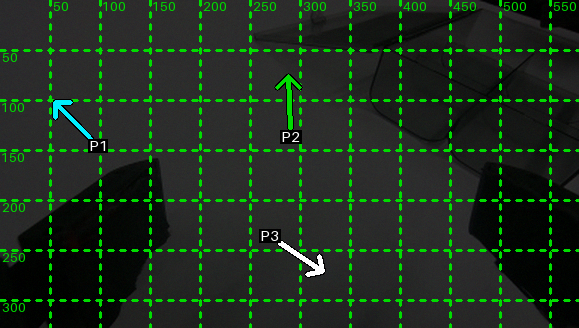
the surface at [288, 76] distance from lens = 242 mm
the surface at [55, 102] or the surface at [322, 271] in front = the surface at [322, 271]
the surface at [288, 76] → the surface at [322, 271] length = 158 mm
